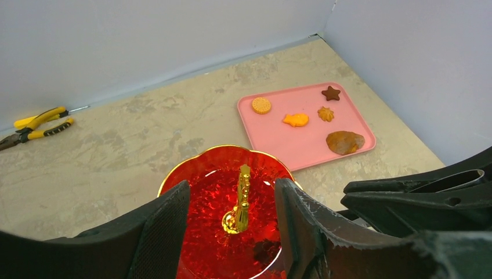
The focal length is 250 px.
Input: how far the pink tray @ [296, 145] from gripper fingers
Output: 0.449 m
